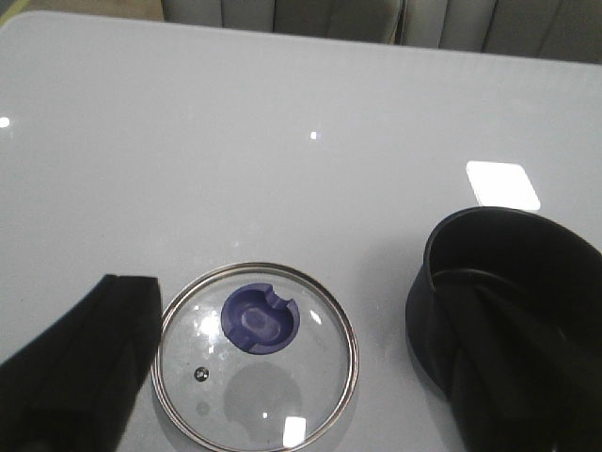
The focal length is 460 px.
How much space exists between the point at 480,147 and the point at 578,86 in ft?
1.010

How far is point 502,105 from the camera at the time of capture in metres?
0.738

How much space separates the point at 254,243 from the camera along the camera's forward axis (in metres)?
0.484

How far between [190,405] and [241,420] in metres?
0.041

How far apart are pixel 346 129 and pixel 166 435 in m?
0.438

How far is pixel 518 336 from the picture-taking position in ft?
0.272

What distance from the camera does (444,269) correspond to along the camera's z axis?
47.5 cm

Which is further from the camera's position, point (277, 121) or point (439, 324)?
point (277, 121)

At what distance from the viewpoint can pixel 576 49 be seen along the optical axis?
40.84 inches

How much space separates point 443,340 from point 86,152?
547 millimetres

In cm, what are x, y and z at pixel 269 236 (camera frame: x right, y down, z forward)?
(-3.5, 3.4, 49.3)

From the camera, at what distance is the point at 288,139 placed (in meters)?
0.614

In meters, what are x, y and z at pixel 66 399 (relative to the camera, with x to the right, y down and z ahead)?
(-0.034, 0.028, 0.067)

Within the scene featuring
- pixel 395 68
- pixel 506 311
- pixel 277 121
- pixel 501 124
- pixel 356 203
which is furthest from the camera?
pixel 395 68

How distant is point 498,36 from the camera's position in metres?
1.102

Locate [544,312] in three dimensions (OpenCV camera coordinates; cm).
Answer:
(23.4, 10.3, 45.0)

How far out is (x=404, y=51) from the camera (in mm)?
826

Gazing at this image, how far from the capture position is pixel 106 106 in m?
0.617

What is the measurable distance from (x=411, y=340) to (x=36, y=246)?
0.365 meters

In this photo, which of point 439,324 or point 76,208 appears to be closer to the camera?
point 439,324

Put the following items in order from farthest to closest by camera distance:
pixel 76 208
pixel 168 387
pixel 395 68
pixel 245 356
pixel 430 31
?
pixel 430 31 → pixel 395 68 → pixel 76 208 → pixel 245 356 → pixel 168 387

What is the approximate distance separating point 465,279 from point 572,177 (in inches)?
10.92

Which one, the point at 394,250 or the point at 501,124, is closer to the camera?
the point at 394,250
